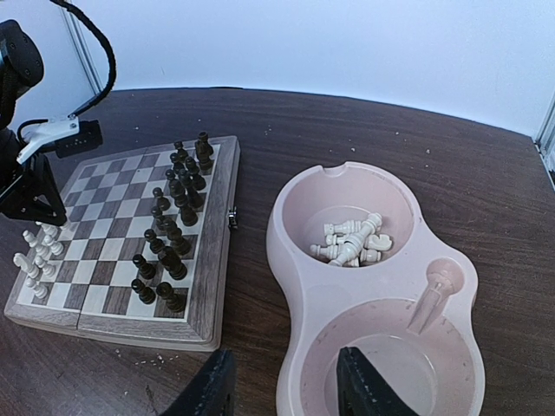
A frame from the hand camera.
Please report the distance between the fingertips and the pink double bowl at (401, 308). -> 14.0 centimetres
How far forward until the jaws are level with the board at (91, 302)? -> 11.8 centimetres
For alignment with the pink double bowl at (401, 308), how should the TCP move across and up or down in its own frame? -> Right by 8.8 centimetres, down by 6.3 centimetres
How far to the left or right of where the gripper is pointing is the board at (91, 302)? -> Left by 19.2 centimetres
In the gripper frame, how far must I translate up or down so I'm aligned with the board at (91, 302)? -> Down by 9.8 centimetres
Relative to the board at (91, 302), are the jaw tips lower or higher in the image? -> Lower
